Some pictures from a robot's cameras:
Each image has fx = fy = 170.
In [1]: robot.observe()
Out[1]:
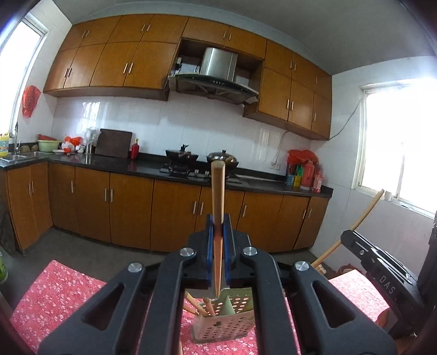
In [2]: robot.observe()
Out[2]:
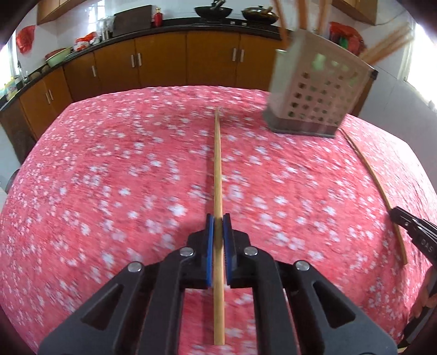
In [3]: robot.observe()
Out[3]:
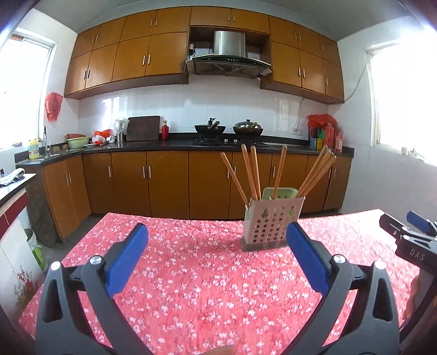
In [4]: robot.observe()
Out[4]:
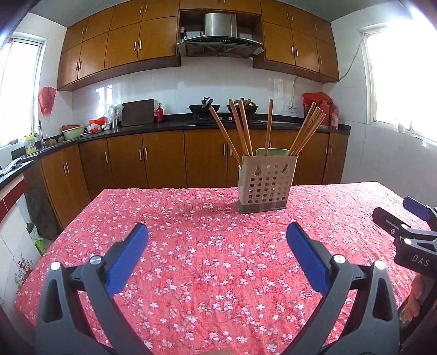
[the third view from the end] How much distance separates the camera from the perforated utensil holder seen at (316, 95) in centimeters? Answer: approximately 17 cm
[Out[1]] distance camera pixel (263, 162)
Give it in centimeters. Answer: approximately 203 cm
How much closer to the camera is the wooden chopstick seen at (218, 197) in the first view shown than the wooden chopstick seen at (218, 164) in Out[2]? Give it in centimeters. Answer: 7 cm
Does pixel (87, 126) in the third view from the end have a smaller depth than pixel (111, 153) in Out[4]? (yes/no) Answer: yes
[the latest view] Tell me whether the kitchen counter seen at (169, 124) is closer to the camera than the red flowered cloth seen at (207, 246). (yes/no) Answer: no
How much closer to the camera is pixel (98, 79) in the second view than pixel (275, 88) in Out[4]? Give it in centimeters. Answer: 89 cm
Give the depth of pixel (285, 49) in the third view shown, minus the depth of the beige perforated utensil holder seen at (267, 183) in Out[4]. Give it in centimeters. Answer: 99 cm
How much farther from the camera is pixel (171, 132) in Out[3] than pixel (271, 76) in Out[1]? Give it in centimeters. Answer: 40 cm
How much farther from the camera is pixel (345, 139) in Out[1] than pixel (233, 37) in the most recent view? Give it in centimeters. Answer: 38 cm
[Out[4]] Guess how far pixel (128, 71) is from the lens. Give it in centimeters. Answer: approximately 145 cm
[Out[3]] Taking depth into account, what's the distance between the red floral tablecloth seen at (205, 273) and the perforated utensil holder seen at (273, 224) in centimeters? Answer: approximately 19 cm
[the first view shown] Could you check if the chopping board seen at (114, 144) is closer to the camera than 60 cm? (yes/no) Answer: no
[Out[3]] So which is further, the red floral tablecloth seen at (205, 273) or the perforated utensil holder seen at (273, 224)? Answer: the perforated utensil holder
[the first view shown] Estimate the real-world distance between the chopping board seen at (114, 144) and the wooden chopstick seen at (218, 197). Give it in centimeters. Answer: approximately 186 cm
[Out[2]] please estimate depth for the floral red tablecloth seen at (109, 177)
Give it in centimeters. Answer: approximately 15 cm
